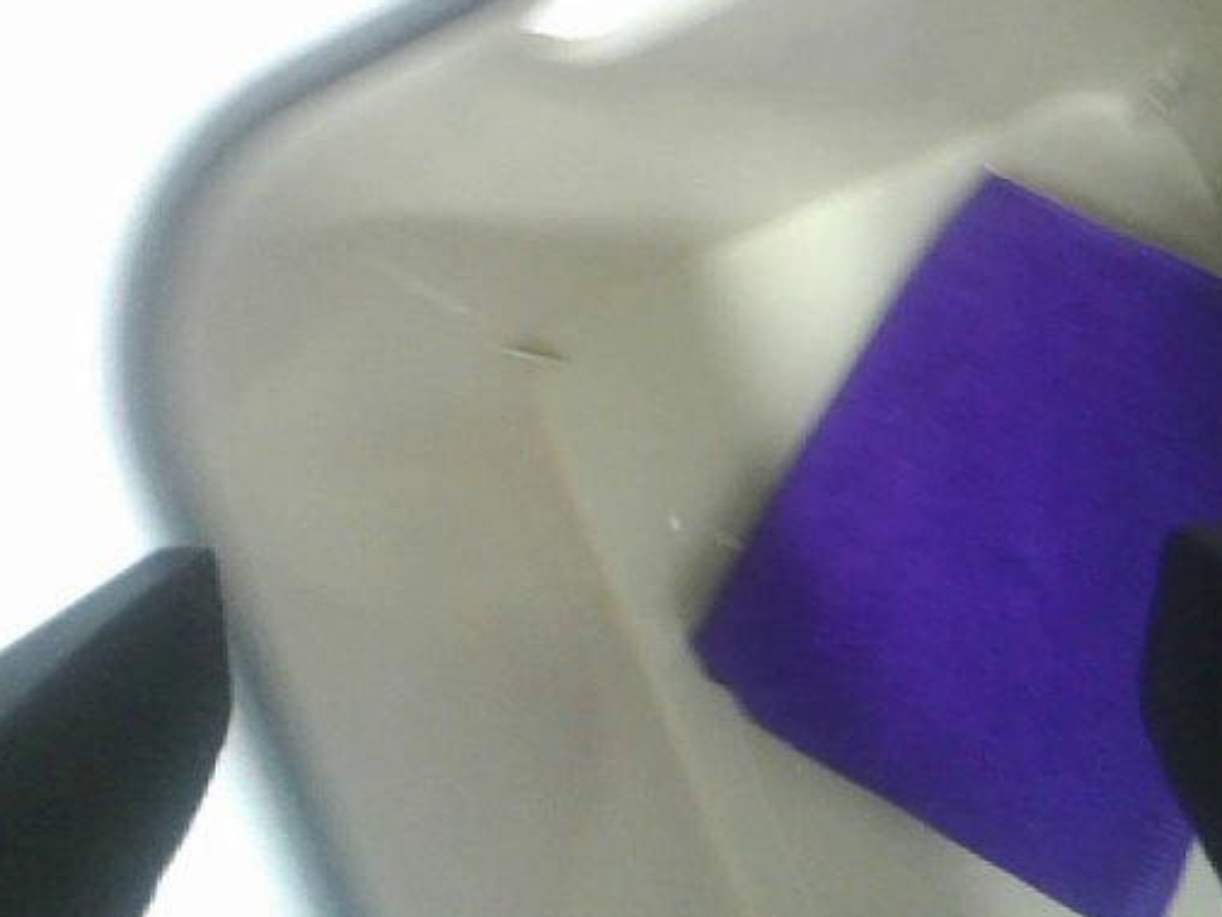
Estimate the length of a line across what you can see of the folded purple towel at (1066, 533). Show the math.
Physical size ≈ 16.8 cm
Edge pixels: (905, 810), (1215, 279)
Apparent size = √((1215 − 905)² + (810 − 279)²) = 615 px
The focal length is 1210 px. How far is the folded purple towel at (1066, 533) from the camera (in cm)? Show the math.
Distance = focal length × physical size ÷ apparent size = 1210 × 16.8 ÷ 615 = 33.1 cm
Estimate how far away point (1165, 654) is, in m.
0.12
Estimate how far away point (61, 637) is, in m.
0.10
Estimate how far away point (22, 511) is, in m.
0.39
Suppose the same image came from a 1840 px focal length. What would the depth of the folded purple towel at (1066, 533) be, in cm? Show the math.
Distance = focal length × physical size ÷ apparent size = 1840 × 16.8 ÷ 615 = 50.3 cm
